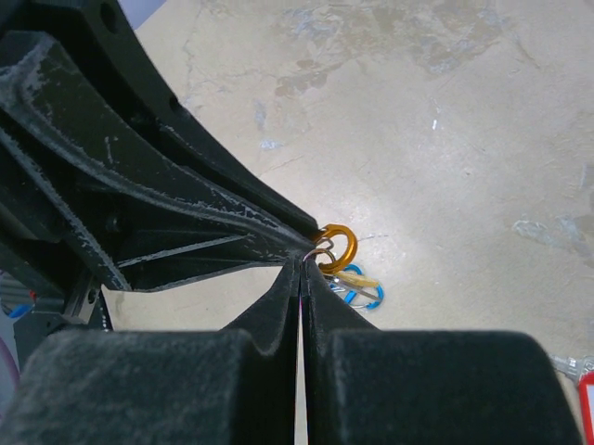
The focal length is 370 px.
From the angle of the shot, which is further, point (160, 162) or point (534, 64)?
point (534, 64)

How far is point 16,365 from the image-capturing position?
437 millimetres

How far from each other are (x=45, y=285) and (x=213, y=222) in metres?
0.059

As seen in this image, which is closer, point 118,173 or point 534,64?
point 118,173

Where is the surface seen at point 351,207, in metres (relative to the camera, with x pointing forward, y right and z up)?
(0.318, 0.042, 0.018)

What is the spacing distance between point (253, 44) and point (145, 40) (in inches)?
7.83

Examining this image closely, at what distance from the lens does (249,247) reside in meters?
0.151

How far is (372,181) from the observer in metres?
0.317

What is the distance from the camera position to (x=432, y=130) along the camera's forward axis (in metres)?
0.309

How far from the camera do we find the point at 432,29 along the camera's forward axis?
0.336 metres

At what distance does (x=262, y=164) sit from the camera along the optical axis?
1.211ft

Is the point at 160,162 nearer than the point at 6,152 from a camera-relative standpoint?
No

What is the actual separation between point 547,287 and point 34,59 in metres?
0.290

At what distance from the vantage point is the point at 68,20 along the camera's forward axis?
0.301 ft

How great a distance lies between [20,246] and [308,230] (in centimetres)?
10.1

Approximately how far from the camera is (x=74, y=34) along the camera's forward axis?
0.094 metres

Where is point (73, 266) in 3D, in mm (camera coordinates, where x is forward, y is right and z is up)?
(130, -83, -14)
